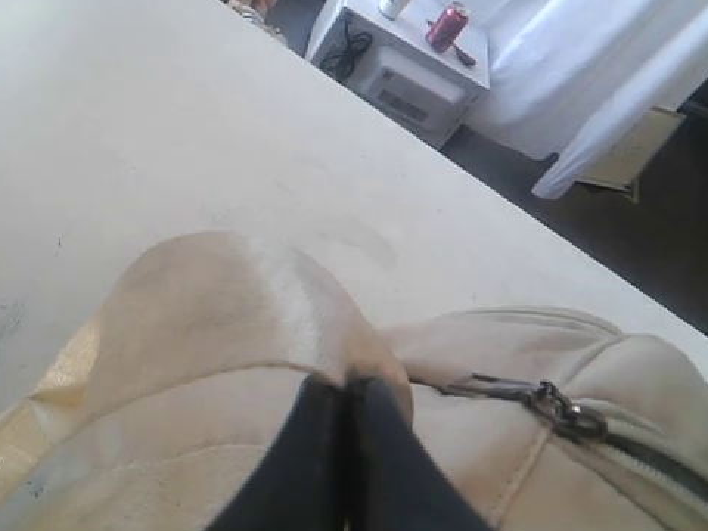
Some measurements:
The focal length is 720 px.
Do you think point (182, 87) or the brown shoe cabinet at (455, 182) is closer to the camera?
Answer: No brown shoe cabinet visible
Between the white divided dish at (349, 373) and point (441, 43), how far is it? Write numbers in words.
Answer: Not found
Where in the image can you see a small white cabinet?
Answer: (410, 55)
